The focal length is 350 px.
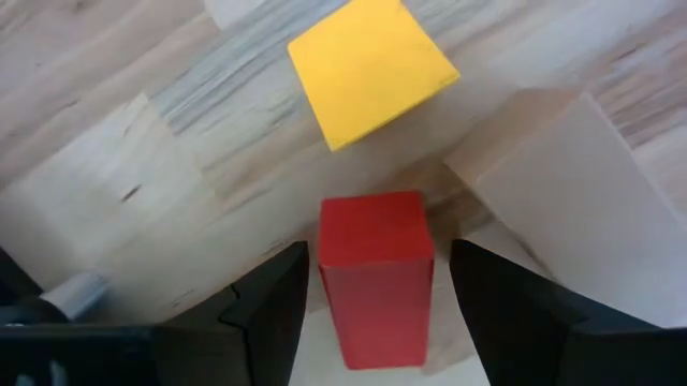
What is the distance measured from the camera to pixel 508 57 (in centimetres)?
9.6

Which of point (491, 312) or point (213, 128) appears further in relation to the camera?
point (213, 128)

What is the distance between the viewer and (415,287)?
3.56 inches

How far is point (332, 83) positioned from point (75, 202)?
93 millimetres

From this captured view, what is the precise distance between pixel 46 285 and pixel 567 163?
6.45 inches

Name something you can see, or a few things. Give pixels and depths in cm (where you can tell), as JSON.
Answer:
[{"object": "pale wood block", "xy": [568, 214]}, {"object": "yellow block", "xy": [369, 65], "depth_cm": 8.0}, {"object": "red block", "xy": [375, 272], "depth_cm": 8.7}]

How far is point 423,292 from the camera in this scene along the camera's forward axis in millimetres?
91

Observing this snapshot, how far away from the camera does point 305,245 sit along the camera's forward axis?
0.340ft

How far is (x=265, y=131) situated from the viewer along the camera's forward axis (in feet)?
0.339

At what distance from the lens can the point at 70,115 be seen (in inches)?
4.05

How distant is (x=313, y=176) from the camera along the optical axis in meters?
0.107

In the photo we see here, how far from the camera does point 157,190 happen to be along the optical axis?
0.358 ft

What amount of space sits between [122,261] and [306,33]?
9.6cm

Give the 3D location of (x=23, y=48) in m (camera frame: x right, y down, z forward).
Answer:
(-0.092, -0.042, 0.098)

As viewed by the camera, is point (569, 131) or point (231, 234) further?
point (231, 234)

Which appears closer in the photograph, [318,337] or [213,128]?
[213,128]

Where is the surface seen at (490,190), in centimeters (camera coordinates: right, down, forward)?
(3.2, -0.1, 7.7)

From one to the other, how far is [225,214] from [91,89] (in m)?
0.053
